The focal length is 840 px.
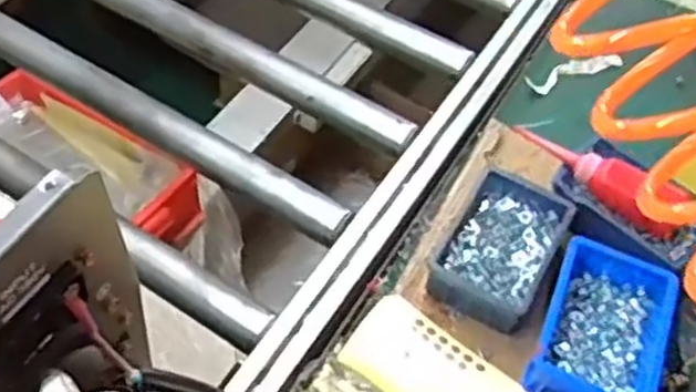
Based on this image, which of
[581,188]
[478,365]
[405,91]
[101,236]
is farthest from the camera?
[405,91]

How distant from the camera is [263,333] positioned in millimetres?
806

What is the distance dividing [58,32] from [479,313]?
1764 millimetres

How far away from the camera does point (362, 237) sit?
876 mm

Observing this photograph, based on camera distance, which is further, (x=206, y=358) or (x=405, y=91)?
(x=405, y=91)

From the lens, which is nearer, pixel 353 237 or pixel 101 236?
pixel 101 236

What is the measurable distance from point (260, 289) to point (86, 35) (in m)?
1.033

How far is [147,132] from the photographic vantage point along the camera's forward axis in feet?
3.085

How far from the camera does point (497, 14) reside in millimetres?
1164

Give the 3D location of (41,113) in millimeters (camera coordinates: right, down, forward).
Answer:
(-443, -119, 1172)

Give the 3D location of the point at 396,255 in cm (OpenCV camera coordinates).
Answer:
(4.6, 5.7, 83.4)

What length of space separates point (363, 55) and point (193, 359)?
0.665 m

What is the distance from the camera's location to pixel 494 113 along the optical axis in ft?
3.124

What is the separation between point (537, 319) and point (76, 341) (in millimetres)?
475

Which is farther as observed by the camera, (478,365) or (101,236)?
(478,365)

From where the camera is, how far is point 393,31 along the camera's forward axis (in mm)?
1100

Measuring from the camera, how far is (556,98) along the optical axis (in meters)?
0.973

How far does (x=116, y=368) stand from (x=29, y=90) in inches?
33.27

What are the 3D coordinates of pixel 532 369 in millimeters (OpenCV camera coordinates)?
(156, 147, 744)

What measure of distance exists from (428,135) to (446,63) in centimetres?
16.8

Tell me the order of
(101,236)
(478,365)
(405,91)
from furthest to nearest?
1. (405,91)
2. (478,365)
3. (101,236)

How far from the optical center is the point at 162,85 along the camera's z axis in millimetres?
2167

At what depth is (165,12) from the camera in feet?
3.425
